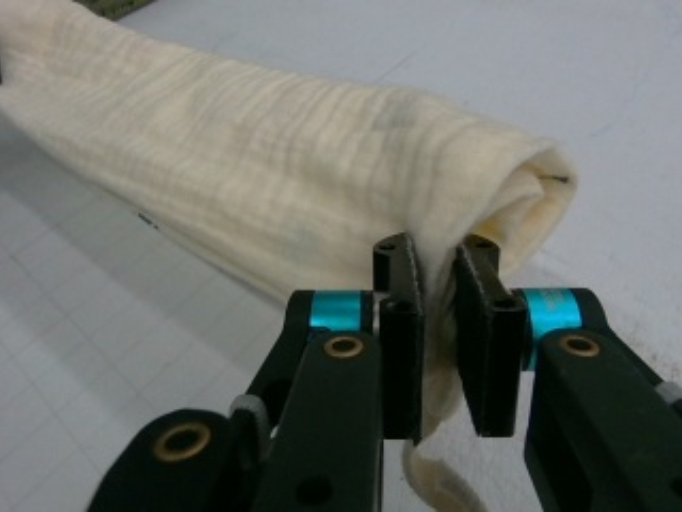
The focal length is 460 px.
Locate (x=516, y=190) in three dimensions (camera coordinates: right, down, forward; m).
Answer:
(0.049, -0.018, 0.124)

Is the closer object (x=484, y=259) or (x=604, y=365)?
(x=604, y=365)

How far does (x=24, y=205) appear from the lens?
0.872 ft

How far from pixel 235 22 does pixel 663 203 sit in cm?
33.6

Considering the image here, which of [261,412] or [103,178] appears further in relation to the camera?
[103,178]

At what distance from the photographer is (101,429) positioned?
6.76 inches

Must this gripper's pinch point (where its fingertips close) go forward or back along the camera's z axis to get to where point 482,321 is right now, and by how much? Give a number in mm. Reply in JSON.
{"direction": "back", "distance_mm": 34}

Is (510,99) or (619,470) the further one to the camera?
(510,99)

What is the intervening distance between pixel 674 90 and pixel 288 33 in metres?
0.260

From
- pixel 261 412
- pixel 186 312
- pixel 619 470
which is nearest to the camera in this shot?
pixel 619 470

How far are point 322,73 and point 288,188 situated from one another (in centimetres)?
17.0

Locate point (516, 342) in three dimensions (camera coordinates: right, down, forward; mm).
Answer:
(29, 14, 74)

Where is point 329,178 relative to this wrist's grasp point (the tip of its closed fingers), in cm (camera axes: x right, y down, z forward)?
(-2.3, -3.2, 4.1)

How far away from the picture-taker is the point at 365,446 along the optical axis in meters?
0.050

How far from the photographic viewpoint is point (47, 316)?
211 mm

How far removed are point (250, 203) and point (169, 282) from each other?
6.9 centimetres

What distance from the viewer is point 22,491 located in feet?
0.536

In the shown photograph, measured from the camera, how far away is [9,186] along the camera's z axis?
28.0cm

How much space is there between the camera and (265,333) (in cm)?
18.4

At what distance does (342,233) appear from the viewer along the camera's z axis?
147 millimetres

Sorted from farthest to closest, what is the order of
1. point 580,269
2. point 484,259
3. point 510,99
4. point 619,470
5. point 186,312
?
point 510,99
point 186,312
point 580,269
point 484,259
point 619,470

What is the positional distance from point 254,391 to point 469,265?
4.7cm

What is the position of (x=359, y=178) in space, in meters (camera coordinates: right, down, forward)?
(0.006, -0.024, 0.143)

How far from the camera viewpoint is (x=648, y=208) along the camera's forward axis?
18.8 cm

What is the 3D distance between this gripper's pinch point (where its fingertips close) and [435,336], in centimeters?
1.4

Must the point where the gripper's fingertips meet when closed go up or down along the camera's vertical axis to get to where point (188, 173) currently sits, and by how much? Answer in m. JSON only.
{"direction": "up", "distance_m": 0.037}

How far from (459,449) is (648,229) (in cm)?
12.2
